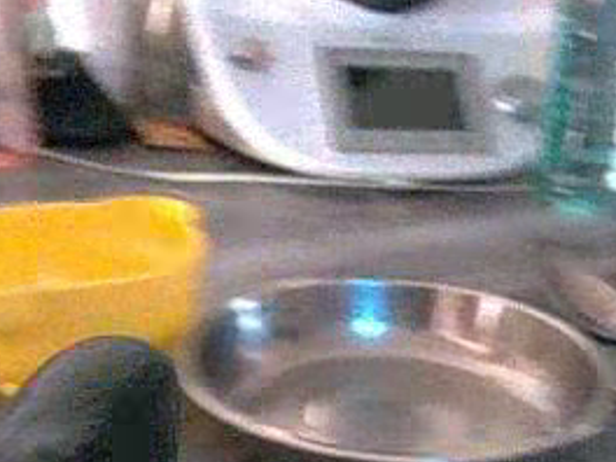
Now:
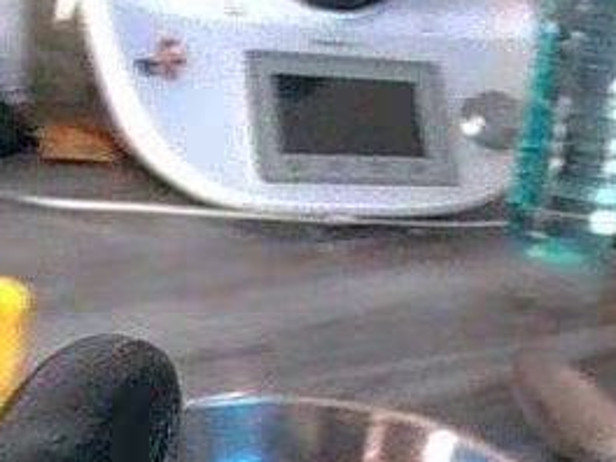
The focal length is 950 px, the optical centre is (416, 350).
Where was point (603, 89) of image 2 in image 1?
[613, 69]
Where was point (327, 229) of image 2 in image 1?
[388, 193]
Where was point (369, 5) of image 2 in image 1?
[417, 8]
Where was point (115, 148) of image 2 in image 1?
[202, 136]
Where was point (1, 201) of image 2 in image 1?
[121, 177]
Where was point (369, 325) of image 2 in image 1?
[429, 254]
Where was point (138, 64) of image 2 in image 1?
[233, 60]
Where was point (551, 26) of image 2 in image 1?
[569, 20]
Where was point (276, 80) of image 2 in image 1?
[343, 70]
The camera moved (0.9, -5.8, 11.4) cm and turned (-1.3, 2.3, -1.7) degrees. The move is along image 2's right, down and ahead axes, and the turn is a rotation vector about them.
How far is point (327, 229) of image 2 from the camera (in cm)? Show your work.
Same point in image 1: (388, 193)
Lens distortion: small
Without the rotation = (388, 193) rotated by (1.3, -2.3, 1.7) degrees = (355, 169)
Parallax in y = 169 - 229 = -60 px
Pixels from centre = 169 - 350 = -181 px
Depth = (focal length · move down - pixels from centre · move ahead) / parallax = (950 · (-5.8) - (-181) · 11.4) / (-60) = (-5510 - (-2063.4)) / (-60) = -3446.6 / (-60) = 57.4 cm
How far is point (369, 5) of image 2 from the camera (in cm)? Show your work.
Same point in image 1: (417, 8)
Lens distortion: small
Without the rotation = (417, 8) rotated by (1.3, -2.3, 1.7) degrees = (389, -17)
Parallax in y = -17 - 5 = -22 px
Pixels from centre = -17 - 350 = -367 px
Depth = (focal length · move down - pixels from centre · move ahead) / parallax = (950 · (-5.8) - (-367) · 11.4) / (-22) = (-5510 - (-4183.8)) / (-22) = -1326.2 / (-22) = 60.3 cm
